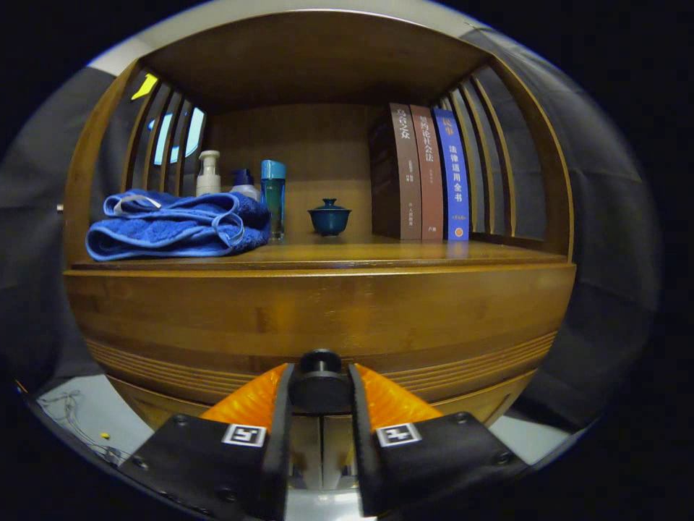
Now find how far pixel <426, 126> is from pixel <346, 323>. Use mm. About 359 millimeters apart.
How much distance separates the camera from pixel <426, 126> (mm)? That's 308 millimeters.
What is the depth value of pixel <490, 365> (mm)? Roughly 165 millimeters from the viewpoint.
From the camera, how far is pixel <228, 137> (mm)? 414 millimeters or so.
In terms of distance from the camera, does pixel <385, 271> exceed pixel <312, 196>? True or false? false
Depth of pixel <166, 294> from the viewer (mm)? It's roughly 127 millimeters from the lens.
